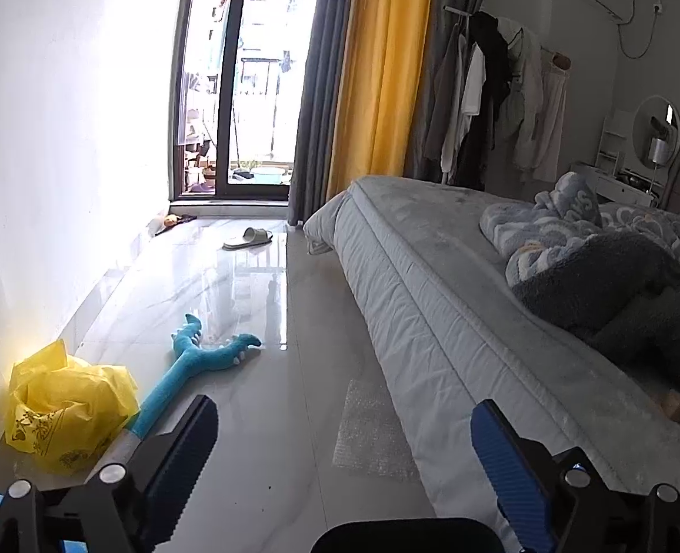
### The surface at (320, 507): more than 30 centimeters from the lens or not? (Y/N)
Y

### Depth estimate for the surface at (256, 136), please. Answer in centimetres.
Approximately 209 centimeters.

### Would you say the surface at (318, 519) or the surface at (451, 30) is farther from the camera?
I think the surface at (451, 30).

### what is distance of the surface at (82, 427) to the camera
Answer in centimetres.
Somewhere near 53 centimeters.

